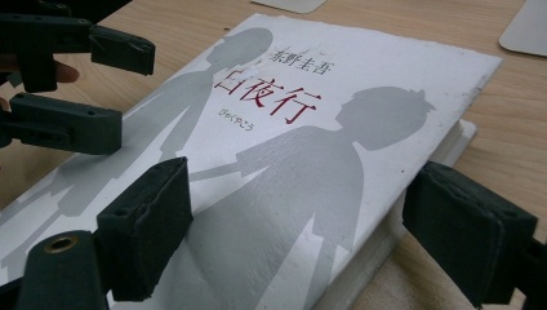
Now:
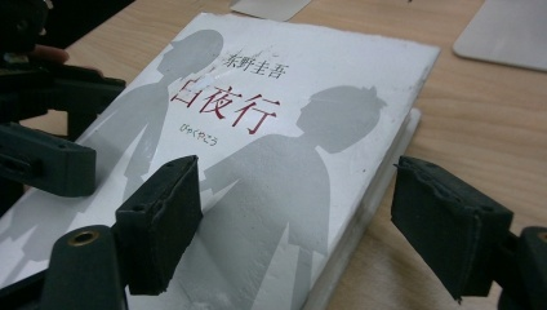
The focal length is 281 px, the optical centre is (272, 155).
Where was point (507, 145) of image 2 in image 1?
out of view
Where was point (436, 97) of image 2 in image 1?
[483, 94]
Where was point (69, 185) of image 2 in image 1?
moved
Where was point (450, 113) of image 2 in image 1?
[501, 111]
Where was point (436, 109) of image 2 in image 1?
[484, 106]
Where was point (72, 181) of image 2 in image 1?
moved
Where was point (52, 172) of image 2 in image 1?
moved
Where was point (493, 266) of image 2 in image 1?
on the gripper
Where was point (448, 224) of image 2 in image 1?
on the gripper
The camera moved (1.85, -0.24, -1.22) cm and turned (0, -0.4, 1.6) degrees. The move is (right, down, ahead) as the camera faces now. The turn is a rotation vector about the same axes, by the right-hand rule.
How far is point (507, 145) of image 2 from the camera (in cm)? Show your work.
In image 1: out of view, so can't triangulate
Estimated depth: about 13.1 cm
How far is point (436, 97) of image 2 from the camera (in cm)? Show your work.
In image 1: (483, 94)
Lens distortion: small
With the camera's turn undone = (483, 94) rotated by (0, 0.4, -1.6) degrees = (484, 88)
Disparity in x = 484 - 436 = 48 px
Pixels from centre = 484 - 272 = 212 px
Depth = (focal length * move right - pixels from centre * move ahead) / disparity = (281 * 1.85 - 212 * (-1.22)) / 48 = (519.85 - (-258.64)) / 48 = 778.49 / 48 = 16.2 cm
